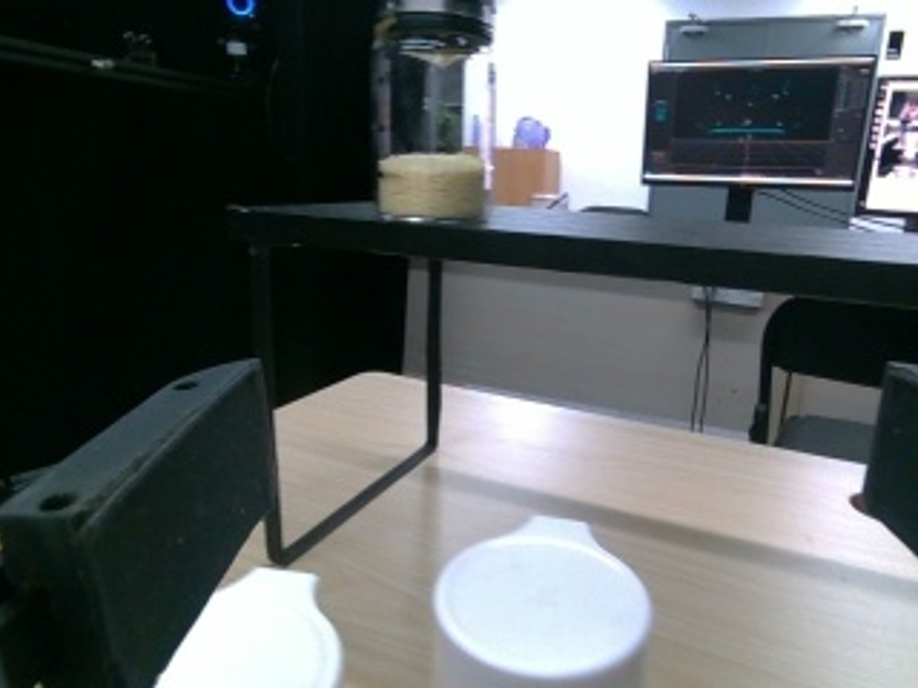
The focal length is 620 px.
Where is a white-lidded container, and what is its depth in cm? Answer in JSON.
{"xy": [543, 603], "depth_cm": 16.9}
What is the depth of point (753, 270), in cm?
23.7
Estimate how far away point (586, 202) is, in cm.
466.1
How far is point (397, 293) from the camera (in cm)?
156.3
